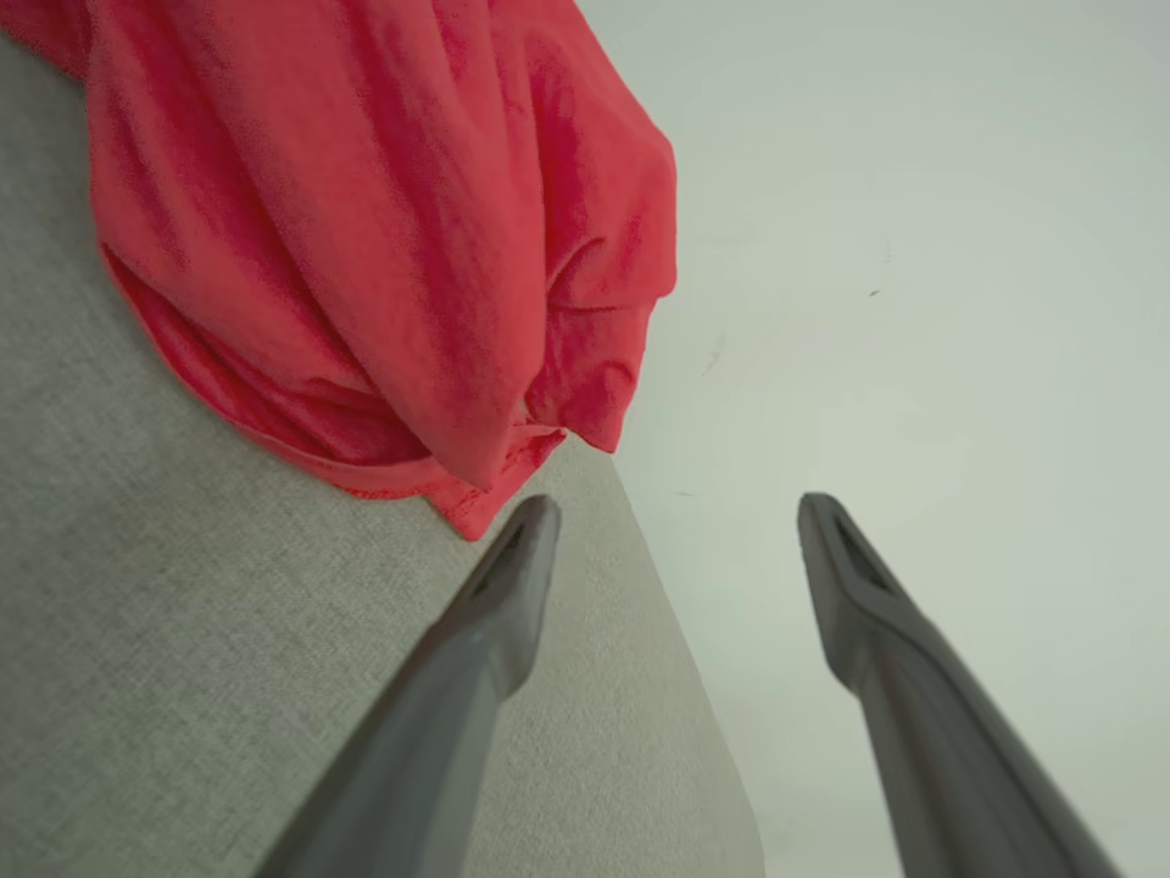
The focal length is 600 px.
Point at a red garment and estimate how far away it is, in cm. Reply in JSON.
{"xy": [384, 162], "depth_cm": 11.1}
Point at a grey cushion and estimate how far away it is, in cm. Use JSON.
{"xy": [161, 607], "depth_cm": 11.8}
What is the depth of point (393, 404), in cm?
14.2
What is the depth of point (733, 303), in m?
0.571
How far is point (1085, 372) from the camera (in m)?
0.566
